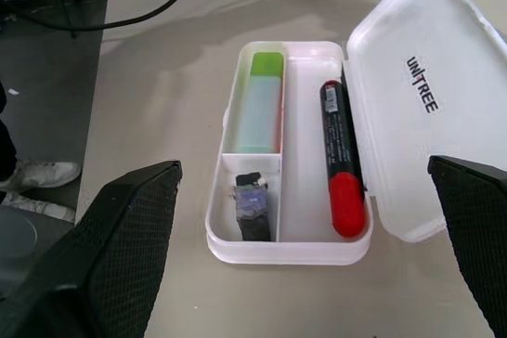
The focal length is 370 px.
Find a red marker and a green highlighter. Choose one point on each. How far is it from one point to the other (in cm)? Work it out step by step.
Red marker: pixel (344, 186), depth ≈ 22.3 cm
Green highlighter: pixel (258, 130), depth ≈ 26.0 cm
Offset across the image ≈ 6.4 cm
Depth offset = 26.0 − 22.3 = 3.7 cm
Total distance = √(offset across the image² + depth offset²) = √(6.4² + 3.7²) = 7.4 cm
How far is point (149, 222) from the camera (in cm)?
7.7
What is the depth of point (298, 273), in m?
0.206
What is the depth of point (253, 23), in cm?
40.1
